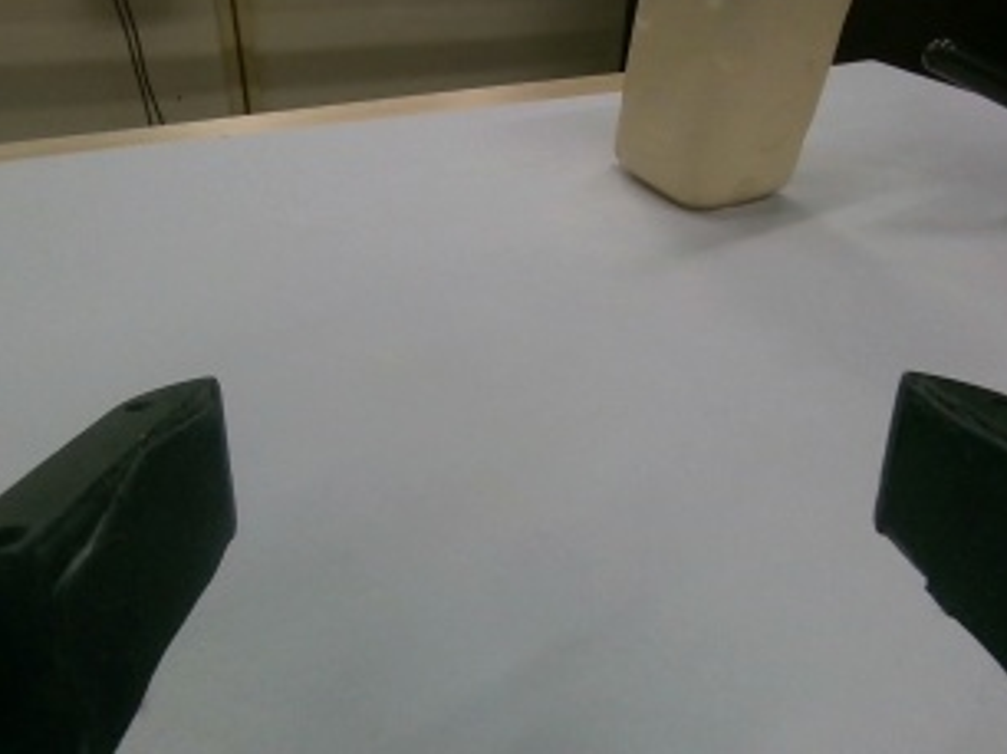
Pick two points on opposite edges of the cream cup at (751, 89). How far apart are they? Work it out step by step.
Real size ≈ 9.8 cm
Opposite edges: (629, 59), (817, 106)
Apparent size = √((817 − 629)² + (106 − 59)²) = 194 px
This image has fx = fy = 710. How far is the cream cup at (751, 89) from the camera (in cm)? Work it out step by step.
Depth = focal length × real size / apparent size = 710 × 9.8 / 194 = 35.9 cm
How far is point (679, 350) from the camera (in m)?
0.279
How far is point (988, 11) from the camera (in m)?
0.979
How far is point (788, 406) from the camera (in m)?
0.255
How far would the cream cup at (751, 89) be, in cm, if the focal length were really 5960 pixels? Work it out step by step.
Depth = focal length × real size / apparent size = 5960 × 9.8 / 194 = 301.1 cm
